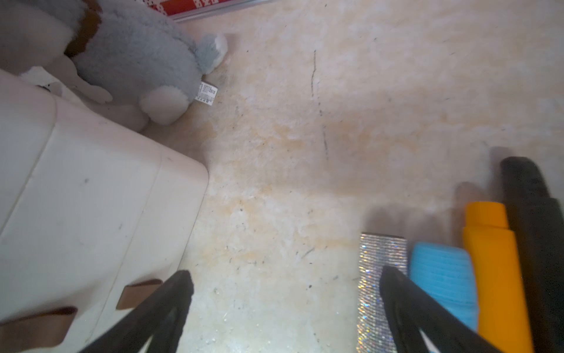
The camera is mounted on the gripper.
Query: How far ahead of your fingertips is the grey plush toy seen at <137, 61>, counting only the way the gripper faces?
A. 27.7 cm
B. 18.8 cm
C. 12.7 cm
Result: B
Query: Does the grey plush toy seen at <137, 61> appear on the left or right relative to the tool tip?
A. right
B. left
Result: B
